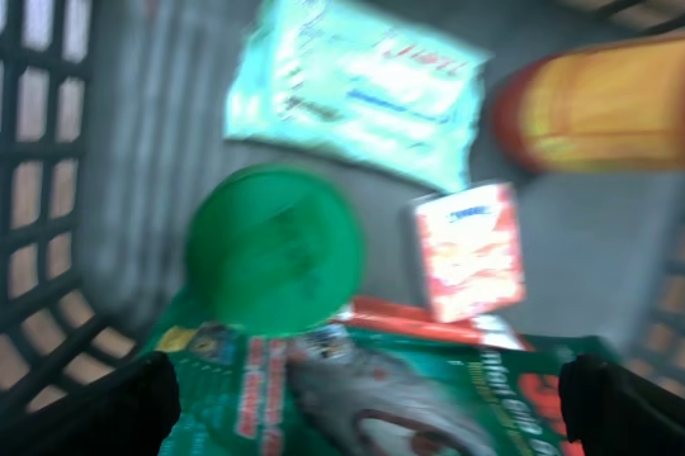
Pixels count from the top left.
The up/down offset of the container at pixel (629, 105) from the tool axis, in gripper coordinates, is 0.05m up.
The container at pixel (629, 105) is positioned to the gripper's right.
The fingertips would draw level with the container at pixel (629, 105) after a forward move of 0.08m.
